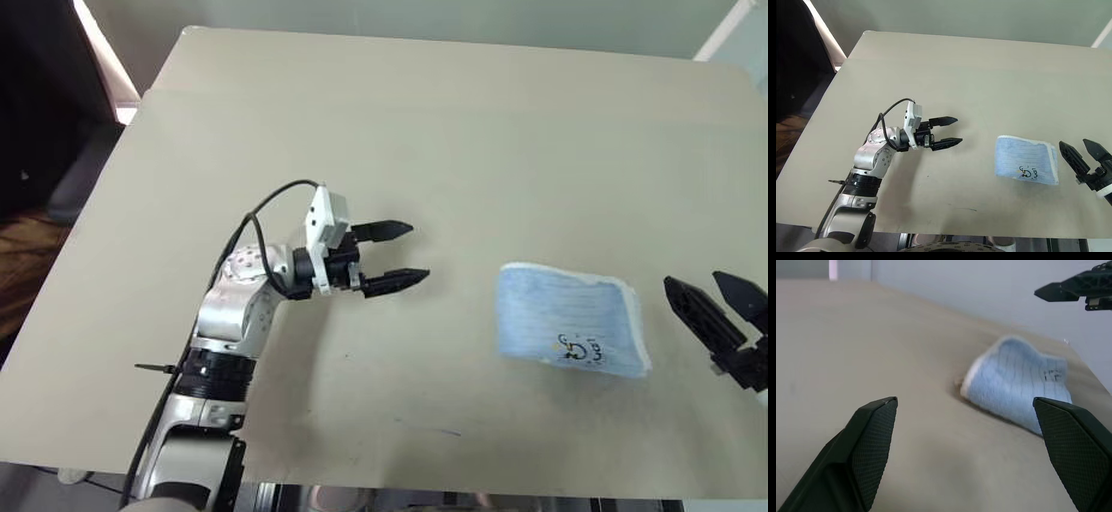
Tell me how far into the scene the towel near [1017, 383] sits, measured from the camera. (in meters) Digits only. 0.231
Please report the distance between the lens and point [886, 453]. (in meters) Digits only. 0.086
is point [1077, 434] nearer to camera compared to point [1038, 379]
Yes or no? yes
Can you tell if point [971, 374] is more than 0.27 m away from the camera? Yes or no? no
